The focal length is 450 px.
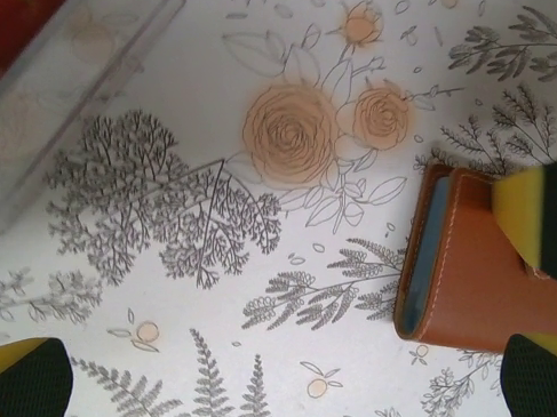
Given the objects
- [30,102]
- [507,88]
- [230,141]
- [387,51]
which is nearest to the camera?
[30,102]

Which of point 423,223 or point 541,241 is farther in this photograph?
point 423,223

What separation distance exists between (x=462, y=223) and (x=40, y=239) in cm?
15.7

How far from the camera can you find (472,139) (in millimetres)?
204

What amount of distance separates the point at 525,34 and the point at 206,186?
0.171m

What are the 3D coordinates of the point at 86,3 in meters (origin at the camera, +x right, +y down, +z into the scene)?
(-0.064, -0.068, 0.144)

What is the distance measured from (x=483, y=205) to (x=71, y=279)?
15.9cm

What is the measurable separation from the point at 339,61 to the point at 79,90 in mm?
99

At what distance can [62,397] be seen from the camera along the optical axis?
9.3cm

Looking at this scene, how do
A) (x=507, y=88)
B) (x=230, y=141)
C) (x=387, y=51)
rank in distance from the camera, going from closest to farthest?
(x=230, y=141), (x=387, y=51), (x=507, y=88)

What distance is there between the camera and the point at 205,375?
0.168 metres

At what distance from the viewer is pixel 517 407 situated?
9.0cm

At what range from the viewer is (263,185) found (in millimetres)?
171

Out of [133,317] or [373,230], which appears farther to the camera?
[373,230]

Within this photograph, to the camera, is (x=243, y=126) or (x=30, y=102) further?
(x=243, y=126)

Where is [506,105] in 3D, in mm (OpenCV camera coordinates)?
(108, -49, 210)

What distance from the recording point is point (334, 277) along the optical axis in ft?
0.604

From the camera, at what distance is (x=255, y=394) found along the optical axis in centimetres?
17.6

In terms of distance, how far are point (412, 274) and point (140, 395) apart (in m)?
0.117

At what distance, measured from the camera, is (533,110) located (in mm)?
216

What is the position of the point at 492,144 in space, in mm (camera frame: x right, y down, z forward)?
(100, -30, 208)

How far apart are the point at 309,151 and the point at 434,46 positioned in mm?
76

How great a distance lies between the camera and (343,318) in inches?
7.36
